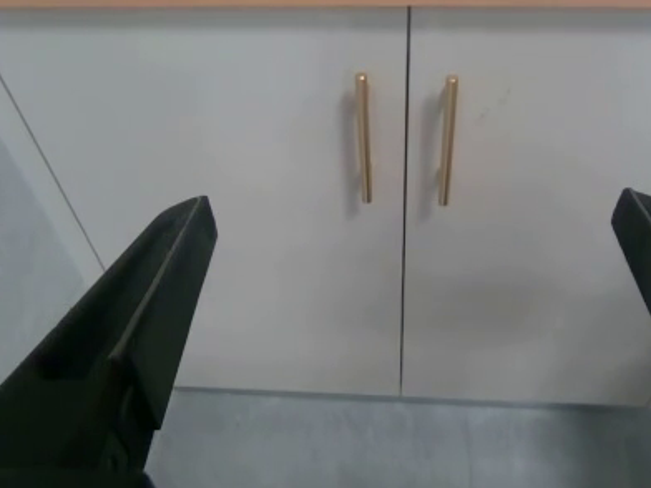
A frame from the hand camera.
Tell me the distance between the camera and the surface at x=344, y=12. Approximately 45.8 cm.
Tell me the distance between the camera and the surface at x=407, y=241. Approximately 65.3 cm.
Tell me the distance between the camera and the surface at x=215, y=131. Approximately 57.3 cm.
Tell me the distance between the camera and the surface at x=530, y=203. Approximately 58.3 cm.
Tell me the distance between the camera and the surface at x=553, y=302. Approximately 70.2 cm.
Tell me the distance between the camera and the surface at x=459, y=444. Approximately 99.5 cm.
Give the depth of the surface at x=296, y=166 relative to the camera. Approximately 59.0 cm.
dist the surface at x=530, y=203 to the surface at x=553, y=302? Approximately 18.9 cm.
